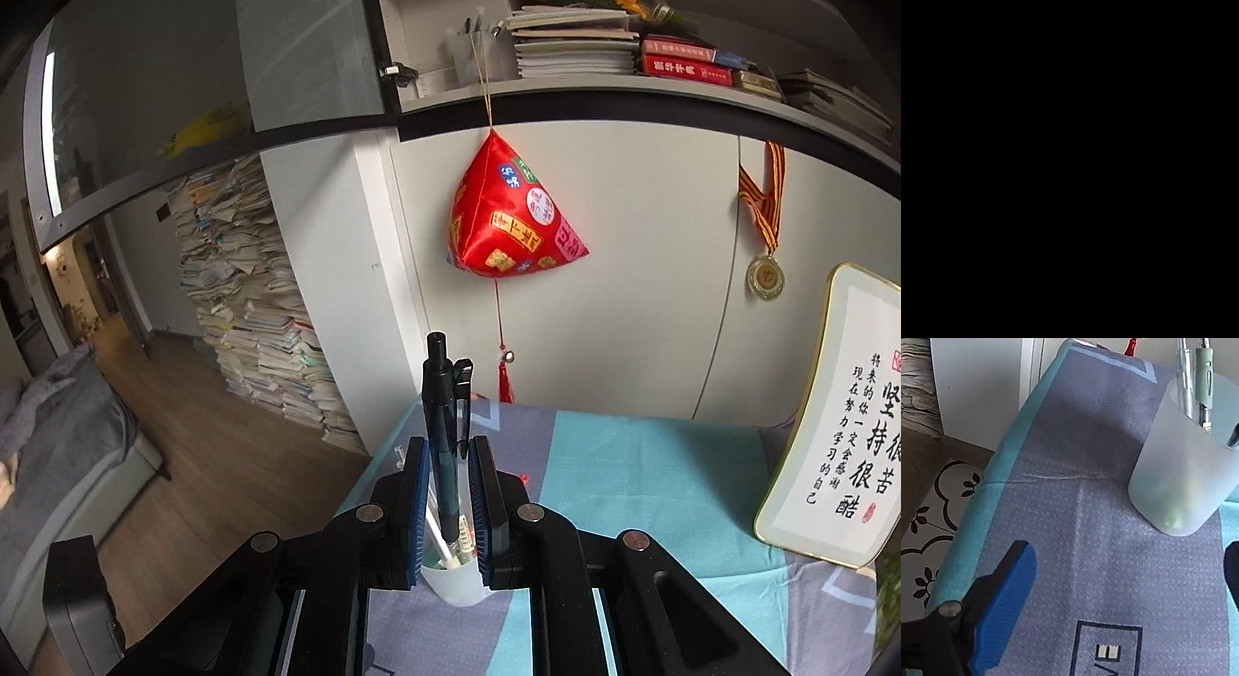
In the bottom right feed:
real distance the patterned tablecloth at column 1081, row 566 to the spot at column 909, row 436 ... 918 millimeters
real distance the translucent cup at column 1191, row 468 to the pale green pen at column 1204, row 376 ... 58 millimeters
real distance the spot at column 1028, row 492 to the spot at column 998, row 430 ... 579 millimeters
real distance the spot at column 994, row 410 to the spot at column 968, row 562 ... 582 millimeters
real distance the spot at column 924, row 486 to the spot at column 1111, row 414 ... 708 millimeters
